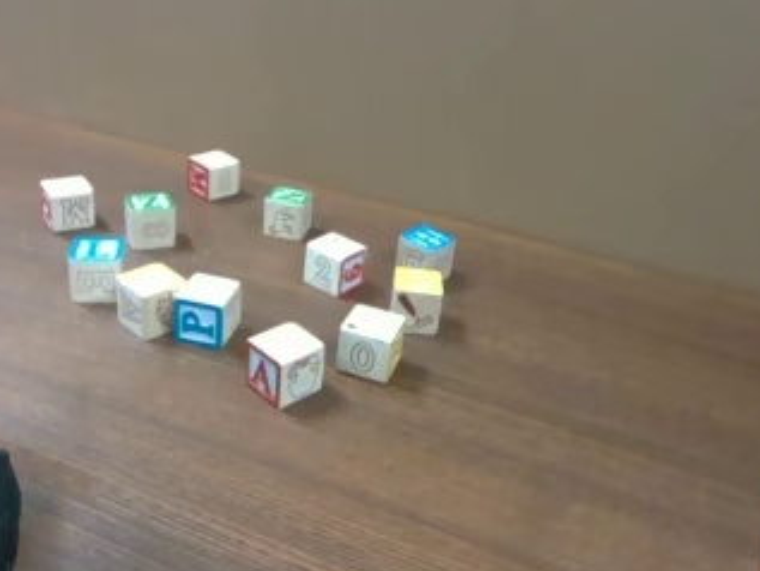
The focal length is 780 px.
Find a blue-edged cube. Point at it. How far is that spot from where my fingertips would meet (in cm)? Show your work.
Where the fingertips would meet: at (393, 501), depth ≈ 9.5 cm
Blue-edged cube: at (97, 255), depth ≈ 46.7 cm
Forward = object depth - fingertip depth = 46.7 - 9.5 = 37.2 cm
Right of the fingertips ≈ -17.9 cm
Down from the fingertips ≈ -1.1 cm
Total distance = √(forward² + right² + down²) = √(37.2² + (-17.9)² + (-1.1)²) = 41.3 cm
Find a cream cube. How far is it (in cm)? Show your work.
Location: (368, 353)
Edge pixels: (362, 375), (378, 310)
Apparent size = √((378 - 362)² + (375 - 310)²) = 67 px
True size ≈ 3.7 cm
Distance = focal length · true size / apparent size = 780 · 3.7 / 67 = 43.1 cm
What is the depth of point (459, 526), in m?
0.343
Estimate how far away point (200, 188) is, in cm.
63.1
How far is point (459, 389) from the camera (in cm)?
43.5
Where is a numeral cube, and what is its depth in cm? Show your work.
Location: (284, 349)
Edge pixels: (286, 325), (286, 406)
Apparent size = 406 - 325 = 81 px
True size ≈ 4.2 cm
Distance = focal length · true size / apparent size = 780 · 4.2 / 81 = 40.4 cm
